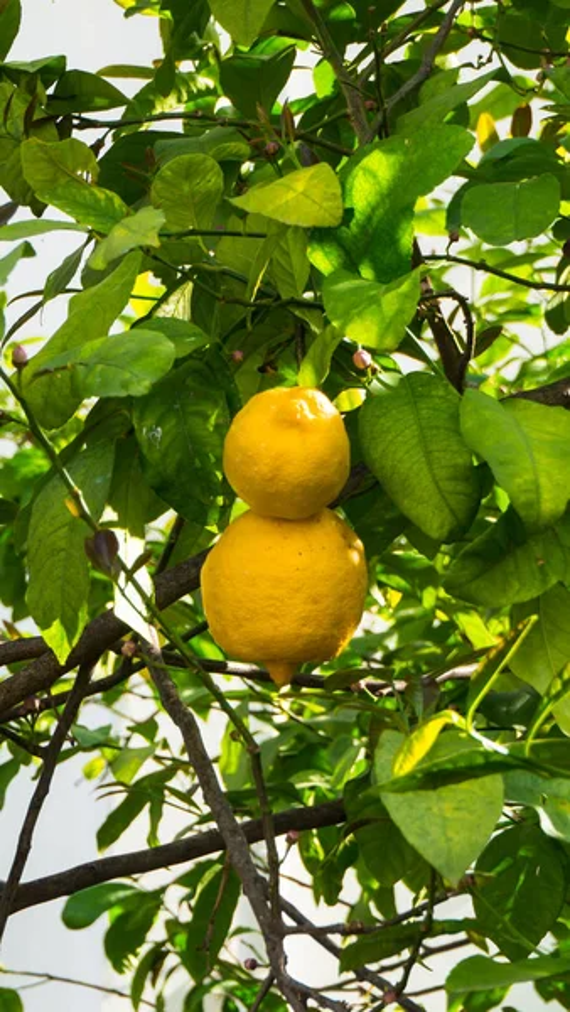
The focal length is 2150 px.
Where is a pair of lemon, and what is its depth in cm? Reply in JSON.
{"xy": [287, 537], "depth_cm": 97.8}
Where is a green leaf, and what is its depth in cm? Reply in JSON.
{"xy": [64, 550], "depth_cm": 101.7}
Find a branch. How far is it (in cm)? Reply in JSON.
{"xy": [169, 855], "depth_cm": 130.3}
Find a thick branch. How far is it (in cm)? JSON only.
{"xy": [226, 827], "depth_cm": 101.9}
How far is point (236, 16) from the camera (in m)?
1.012
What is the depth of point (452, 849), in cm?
75.7
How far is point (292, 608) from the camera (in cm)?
98.0
